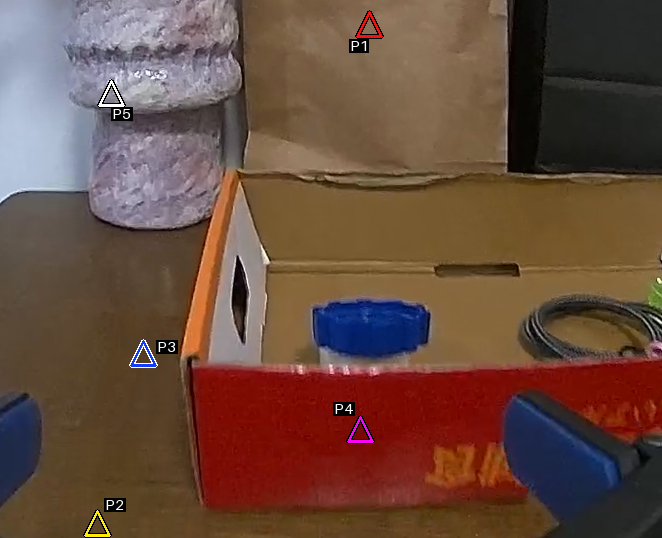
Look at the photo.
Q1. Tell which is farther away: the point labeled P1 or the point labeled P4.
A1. The point labeled P1 sits farther back.

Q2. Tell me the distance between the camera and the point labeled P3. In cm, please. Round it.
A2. Depth: 38cm.

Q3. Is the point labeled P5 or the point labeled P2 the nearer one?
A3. Looks like the point labeled P2.

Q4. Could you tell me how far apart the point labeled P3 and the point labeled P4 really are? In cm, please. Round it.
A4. That's roughly 17cm.

